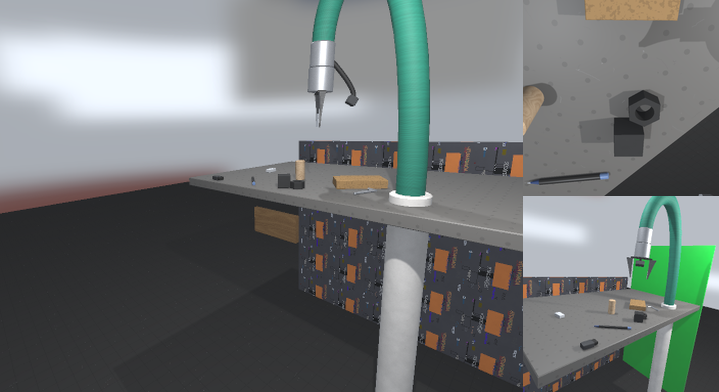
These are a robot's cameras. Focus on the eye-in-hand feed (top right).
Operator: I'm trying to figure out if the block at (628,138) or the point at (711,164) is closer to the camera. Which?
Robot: The block at (628,138)
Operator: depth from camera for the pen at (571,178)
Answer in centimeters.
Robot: 34.2 cm
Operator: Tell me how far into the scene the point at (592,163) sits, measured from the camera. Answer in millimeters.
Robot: 335 mm
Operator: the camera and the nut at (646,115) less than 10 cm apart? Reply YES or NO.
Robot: NO
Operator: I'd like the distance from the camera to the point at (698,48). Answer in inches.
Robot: 9.5 in
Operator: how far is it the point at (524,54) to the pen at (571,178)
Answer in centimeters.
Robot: 21.7 cm
